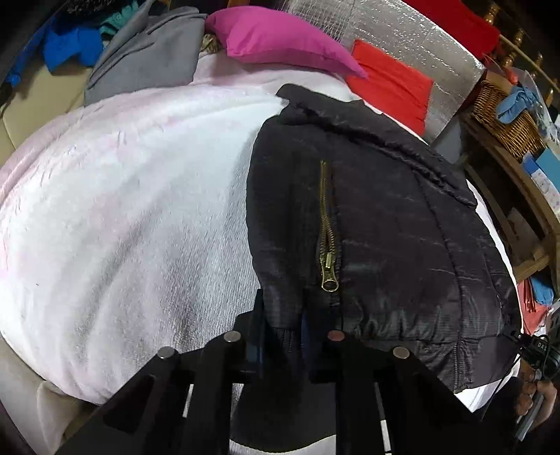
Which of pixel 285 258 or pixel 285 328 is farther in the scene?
pixel 285 258

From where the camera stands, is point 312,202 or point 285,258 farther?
point 312,202

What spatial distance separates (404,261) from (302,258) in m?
0.098

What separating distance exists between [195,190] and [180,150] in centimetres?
6.7

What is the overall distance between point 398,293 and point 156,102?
16.49 inches

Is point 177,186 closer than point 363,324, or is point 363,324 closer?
point 363,324

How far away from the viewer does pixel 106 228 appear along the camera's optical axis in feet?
0.434

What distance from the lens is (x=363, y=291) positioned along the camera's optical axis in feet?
0.455

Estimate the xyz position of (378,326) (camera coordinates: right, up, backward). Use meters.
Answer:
(0.068, -0.060, -0.127)

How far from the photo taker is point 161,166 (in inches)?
7.10

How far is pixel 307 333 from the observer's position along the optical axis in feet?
0.285

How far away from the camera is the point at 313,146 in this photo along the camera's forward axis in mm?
233

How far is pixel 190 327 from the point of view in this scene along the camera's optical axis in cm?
11.6

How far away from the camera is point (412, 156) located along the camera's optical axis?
0.296m

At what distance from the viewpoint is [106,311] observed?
0.333 ft

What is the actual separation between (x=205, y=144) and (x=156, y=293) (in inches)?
6.62

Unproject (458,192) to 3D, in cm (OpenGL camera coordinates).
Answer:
(35.6, 9.2, -30.8)

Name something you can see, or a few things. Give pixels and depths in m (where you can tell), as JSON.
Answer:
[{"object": "pink pillow", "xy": [280, 38]}, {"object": "wicker basket", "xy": [521, 138]}, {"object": "red cushion", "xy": [391, 87], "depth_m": 0.602}, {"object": "white-pink fleece blanket", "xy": [122, 210], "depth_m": 0.144}, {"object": "black quilted jacket", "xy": [384, 217], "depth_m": 0.198}, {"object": "brass pocket zip", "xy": [327, 223], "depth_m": 0.165}]
